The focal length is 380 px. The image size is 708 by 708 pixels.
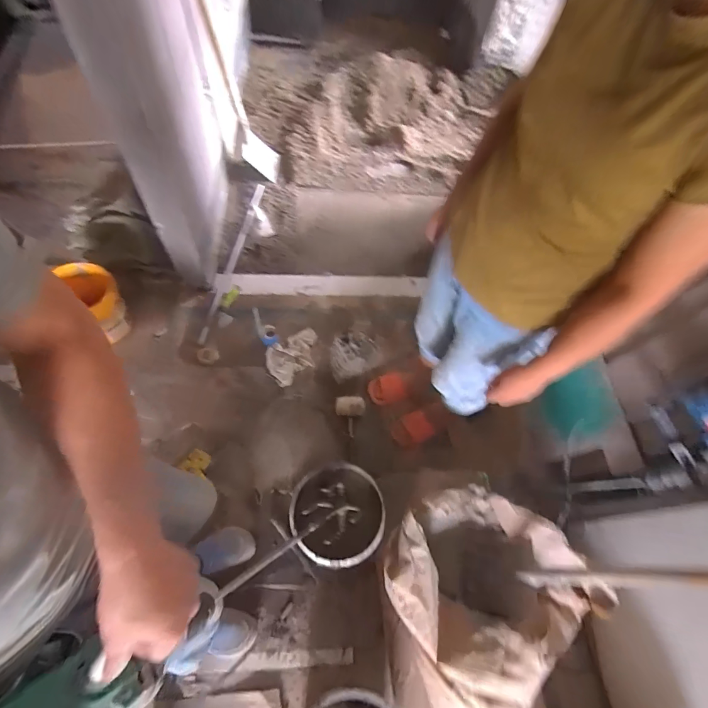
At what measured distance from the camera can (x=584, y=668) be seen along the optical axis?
1.16 m

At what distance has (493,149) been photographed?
2.290 ft

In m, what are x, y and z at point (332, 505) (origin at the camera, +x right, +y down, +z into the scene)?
(-0.060, 0.423, 1.071)

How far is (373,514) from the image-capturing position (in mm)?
1060

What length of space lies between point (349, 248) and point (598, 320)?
4.555 feet

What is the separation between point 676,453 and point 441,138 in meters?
2.12

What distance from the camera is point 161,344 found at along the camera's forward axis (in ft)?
4.92

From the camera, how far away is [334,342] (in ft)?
5.06

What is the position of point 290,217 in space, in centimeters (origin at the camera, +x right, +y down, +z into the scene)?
(-31.8, -67.5, 190.0)

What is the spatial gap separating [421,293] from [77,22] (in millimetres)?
1350

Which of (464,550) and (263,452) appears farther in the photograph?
(263,452)

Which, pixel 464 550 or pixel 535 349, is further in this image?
pixel 464 550

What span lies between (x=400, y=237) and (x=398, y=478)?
1.17 meters

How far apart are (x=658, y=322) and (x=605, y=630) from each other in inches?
37.69

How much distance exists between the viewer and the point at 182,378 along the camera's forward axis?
145.7 centimetres

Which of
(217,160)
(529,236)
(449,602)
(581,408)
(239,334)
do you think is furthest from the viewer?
(217,160)

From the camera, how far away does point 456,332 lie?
885 mm

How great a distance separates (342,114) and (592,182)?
2178 mm

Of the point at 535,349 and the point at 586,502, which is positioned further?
the point at 586,502

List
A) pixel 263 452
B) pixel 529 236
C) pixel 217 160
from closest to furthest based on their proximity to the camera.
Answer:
pixel 529 236 < pixel 263 452 < pixel 217 160

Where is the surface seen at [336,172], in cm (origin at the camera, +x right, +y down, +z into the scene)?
(-9.3, -96.3, 203.5)

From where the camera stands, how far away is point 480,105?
2.34 metres

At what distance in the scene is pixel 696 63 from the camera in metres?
0.41
